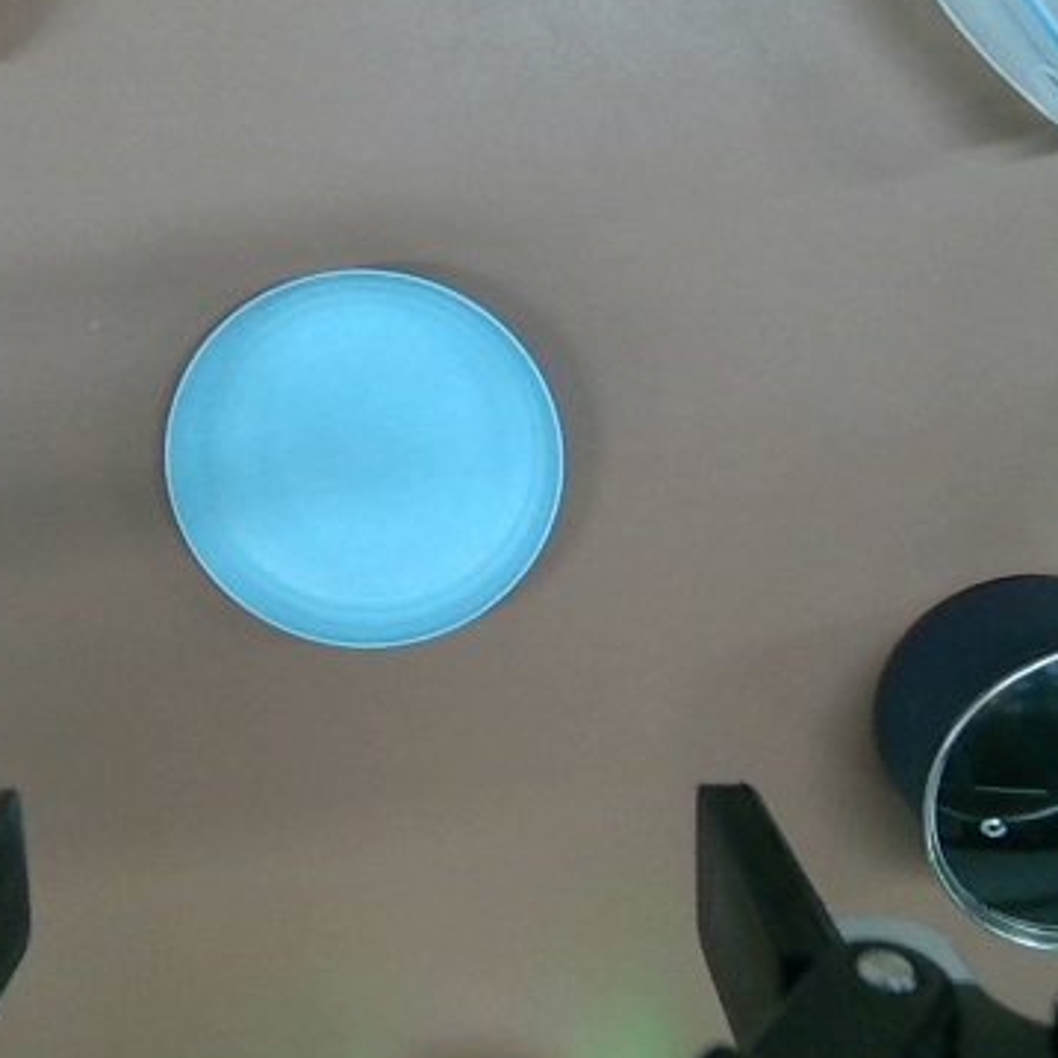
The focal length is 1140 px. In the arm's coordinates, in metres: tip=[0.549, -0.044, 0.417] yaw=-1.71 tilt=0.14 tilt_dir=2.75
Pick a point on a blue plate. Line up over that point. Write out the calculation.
Blue plate: pixel (363, 458)
Spot straight below the gripper: (439, 299)
Gap right in the picture ≈ -0.041 m
Gap up in the picture ≈ -0.083 m
Picture right, in the arm's axes = (cos(yaw), sin(yaw)) = (cos(-1.71), sin(-1.71)) = (-0.139, -0.990)
Picture up, in the arm's axes = (-sin(yaw), cos(yaw)) = (0.990, -0.139)
Move = gap right · picture right + gap up · picture up = -0.041 · (-0.139, -0.990) + (-0.083) · (0.990, -0.139) = (-0.076, 0.052) m
New position = tip + move = (0.549, -0.044) + (-0.076, 0.052) = (0.473, 0.008) m
Length of the move = √((-0.076)² + 0.052²) = 0.092 m
Lined up already (within 0.02 m)? 0.092 ≥ 0.02, so no
